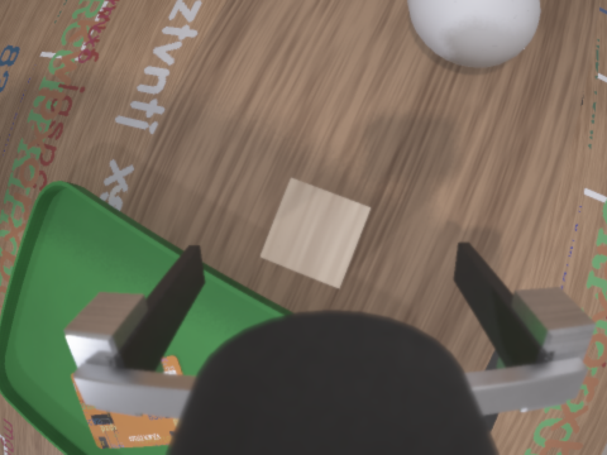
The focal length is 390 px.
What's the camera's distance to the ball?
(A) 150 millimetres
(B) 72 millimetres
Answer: A
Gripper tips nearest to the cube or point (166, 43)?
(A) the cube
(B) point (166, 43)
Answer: A
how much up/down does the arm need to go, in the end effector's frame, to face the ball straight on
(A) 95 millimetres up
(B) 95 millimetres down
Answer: A
